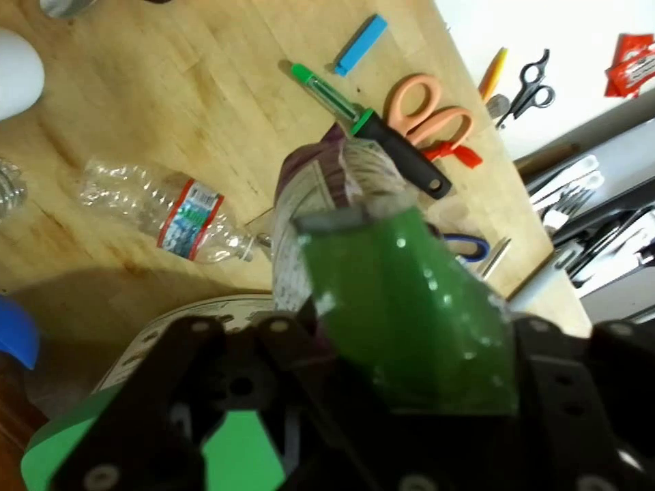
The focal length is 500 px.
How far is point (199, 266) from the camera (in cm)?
57.1
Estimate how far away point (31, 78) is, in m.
0.45
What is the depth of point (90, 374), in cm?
63.9
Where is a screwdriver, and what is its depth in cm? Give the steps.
Position in the image: (369, 128)
Opposite edges: (295, 64), (446, 194)
Apparent span = sqrt((446 - 295)**2 + (194 - 64)**2) = 199 px
Real span ~ 19.2 cm
Depth = focal length * real span / apparent span = 500 * 19.2 / 199 = 48.2 cm
